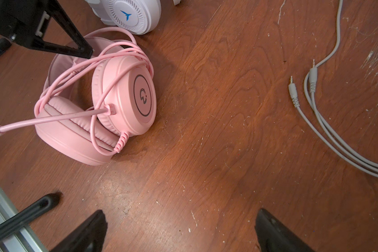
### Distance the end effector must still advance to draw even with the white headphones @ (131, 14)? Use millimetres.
Approximately 237 mm.

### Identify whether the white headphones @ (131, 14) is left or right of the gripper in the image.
Left.

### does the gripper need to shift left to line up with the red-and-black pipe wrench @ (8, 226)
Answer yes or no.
yes

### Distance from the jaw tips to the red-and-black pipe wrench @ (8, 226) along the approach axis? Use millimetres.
About 90 mm, forward only.

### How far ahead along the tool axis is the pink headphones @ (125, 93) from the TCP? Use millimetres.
105 mm ahead.

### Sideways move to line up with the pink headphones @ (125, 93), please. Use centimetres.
For the pink headphones @ (125, 93): 5.8 cm left.

